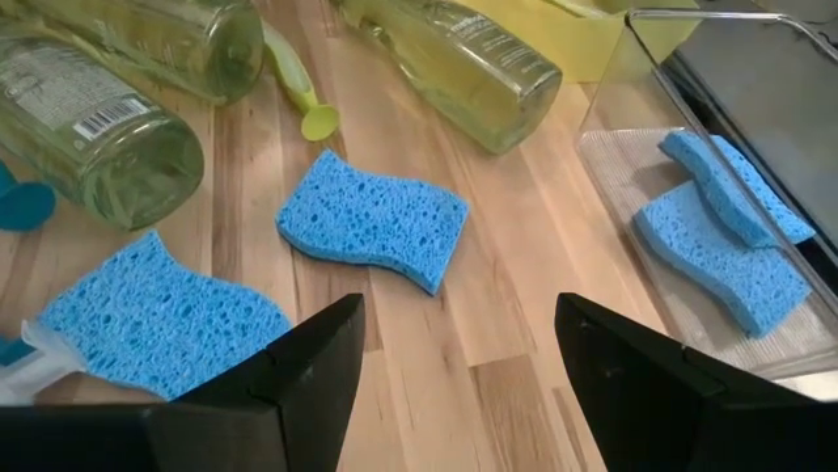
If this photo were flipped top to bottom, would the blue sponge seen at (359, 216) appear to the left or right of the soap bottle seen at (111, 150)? right
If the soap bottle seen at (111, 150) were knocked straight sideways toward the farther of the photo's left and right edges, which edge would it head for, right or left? right
